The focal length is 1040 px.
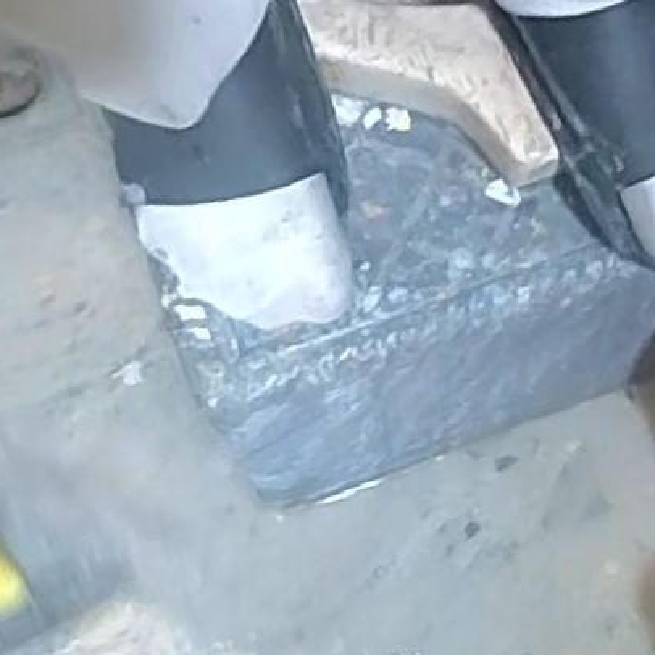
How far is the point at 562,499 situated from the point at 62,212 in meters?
0.415

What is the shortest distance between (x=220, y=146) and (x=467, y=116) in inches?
4.76

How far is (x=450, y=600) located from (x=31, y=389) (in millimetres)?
317

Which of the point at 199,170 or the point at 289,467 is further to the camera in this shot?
the point at 289,467

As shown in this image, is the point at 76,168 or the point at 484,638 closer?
the point at 484,638

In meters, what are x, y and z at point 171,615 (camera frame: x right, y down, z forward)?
(-0.097, 0.182, 0.662)

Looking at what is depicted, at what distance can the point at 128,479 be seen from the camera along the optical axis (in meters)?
0.696

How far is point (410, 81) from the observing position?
1.703ft

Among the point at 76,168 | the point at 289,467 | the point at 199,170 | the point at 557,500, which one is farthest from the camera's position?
the point at 76,168

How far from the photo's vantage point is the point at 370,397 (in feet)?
1.794

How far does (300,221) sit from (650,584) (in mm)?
342

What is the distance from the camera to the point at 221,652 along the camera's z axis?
2.144 feet

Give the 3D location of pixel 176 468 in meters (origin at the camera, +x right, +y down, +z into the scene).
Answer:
(-0.098, 0.094, 0.699)

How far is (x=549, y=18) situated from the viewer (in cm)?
45.4

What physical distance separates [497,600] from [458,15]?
0.360m

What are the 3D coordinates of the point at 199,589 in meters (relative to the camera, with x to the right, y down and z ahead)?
(-0.080, 0.166, 0.664)

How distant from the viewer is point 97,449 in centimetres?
71.3

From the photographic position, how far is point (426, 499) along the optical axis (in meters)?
0.682

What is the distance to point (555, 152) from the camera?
495 millimetres

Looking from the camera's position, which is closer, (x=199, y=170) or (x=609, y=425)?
(x=199, y=170)

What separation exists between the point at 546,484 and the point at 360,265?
244mm

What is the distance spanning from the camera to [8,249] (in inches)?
30.81

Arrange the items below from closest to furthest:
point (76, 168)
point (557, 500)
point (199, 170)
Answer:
point (199, 170)
point (557, 500)
point (76, 168)
